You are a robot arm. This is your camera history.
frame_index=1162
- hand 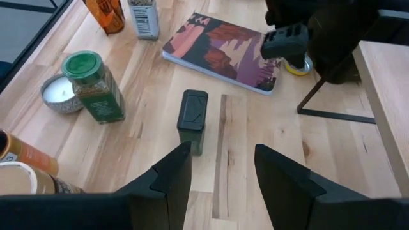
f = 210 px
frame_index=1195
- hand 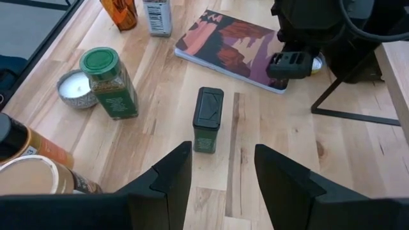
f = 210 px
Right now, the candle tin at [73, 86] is 0.307 m from the gripper tips.
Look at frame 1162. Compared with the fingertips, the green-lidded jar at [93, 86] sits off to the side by 0.149 m to the left.
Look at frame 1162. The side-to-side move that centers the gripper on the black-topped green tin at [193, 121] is 0.025 m to the left.
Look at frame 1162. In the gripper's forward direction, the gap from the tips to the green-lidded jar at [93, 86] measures 0.152 m.
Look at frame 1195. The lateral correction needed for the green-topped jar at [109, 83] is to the left.
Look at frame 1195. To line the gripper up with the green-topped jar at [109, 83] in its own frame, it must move 0.005 m up.
